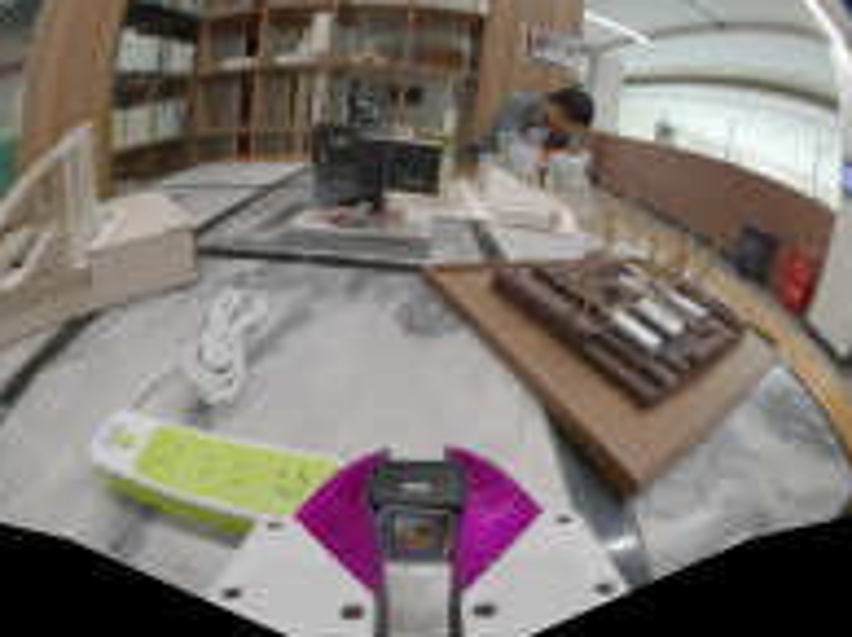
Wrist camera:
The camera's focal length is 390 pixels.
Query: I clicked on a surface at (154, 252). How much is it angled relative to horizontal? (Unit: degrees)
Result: 86
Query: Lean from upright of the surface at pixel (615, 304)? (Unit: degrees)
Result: 86
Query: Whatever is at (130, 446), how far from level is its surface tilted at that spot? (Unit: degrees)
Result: 1
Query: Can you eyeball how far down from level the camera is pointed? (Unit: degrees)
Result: 30
